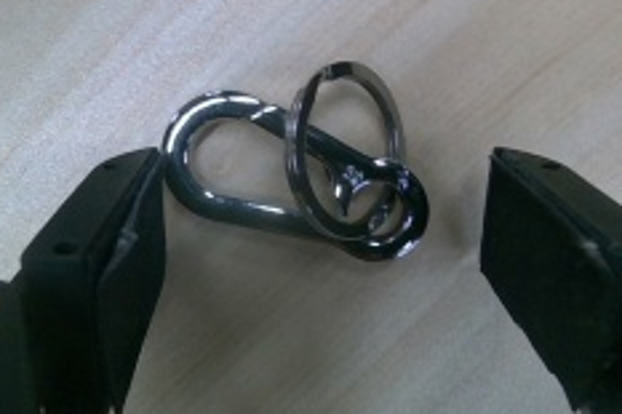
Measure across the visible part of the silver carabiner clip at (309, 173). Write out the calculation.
True size: about 4.2 cm
Edges: (185, 202), (404, 152)
Size in the image = sqrt((404 - 185)^2 + (202 - 152)^2) = 225 px
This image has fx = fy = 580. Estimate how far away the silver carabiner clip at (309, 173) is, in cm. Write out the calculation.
Depth = focal length * true size / size in the image = 580 * 4.2 / 225 = 10.8 cm
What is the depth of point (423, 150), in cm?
11.2
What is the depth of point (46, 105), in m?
0.11
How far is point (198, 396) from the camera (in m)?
0.11
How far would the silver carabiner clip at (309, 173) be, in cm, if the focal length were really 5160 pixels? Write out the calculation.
Depth = focal length * true size / size in the image = 5160 * 4.2 / 225 = 96.3 cm
